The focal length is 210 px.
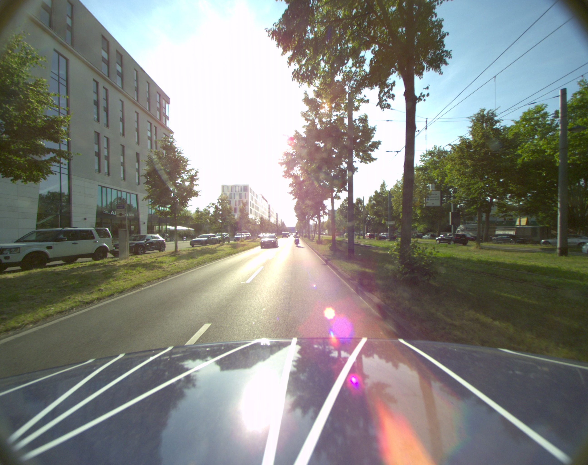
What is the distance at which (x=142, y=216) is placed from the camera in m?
29.7

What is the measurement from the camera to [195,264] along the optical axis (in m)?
10.6

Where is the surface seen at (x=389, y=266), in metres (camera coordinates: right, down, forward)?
(4.04, 1.37, 8.89)

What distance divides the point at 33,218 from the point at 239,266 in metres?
20.6

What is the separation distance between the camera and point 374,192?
3517cm

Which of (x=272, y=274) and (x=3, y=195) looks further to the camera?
(x=3, y=195)

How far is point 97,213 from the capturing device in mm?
23125

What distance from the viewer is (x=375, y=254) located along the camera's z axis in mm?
14036

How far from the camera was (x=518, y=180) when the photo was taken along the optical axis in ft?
45.9

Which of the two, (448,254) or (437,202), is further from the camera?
(437,202)

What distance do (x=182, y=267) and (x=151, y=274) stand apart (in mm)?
1708

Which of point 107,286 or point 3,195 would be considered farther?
point 3,195

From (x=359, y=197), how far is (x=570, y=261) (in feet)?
116

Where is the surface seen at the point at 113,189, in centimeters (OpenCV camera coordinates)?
(-2222, -548, 2520)

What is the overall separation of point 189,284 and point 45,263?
7.49 meters

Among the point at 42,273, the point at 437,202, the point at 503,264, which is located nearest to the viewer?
the point at 42,273

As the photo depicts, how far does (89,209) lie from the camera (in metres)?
22.1

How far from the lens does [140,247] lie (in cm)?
1483

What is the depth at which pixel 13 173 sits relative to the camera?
6706mm

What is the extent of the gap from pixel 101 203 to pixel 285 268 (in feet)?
86.2

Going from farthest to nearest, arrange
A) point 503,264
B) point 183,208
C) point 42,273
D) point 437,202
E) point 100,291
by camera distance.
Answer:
point 437,202 → point 183,208 → point 503,264 → point 42,273 → point 100,291

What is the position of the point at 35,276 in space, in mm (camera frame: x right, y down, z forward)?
(-9646, 1531, 7665)

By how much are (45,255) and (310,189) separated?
18909mm
